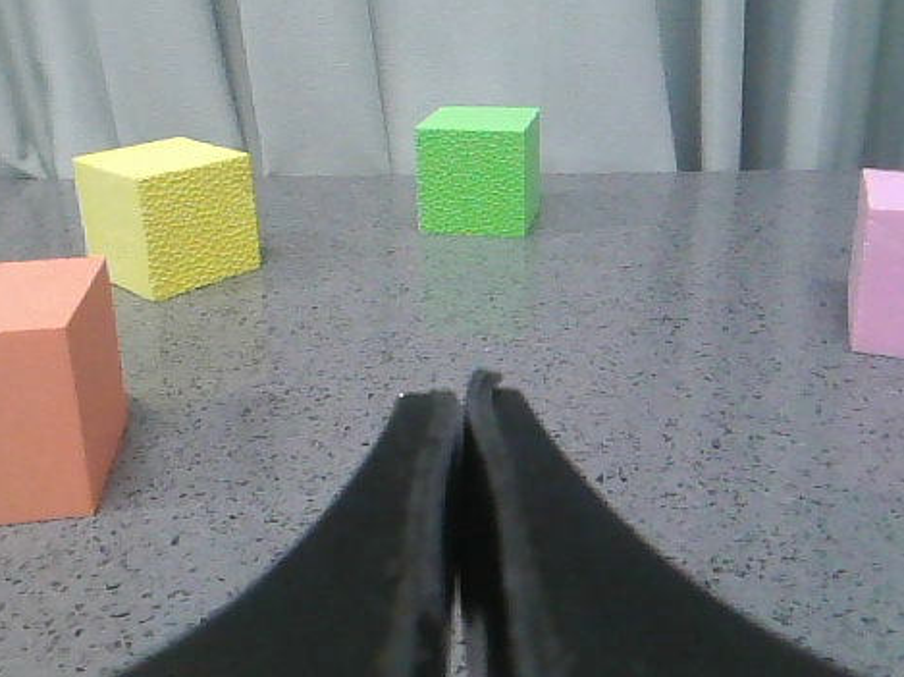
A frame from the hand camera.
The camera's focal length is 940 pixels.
In reality, the yellow cube at (168,207) is 3.3 inches wide.
The scene depth at the yellow cube at (168,207) is 17.3 inches.
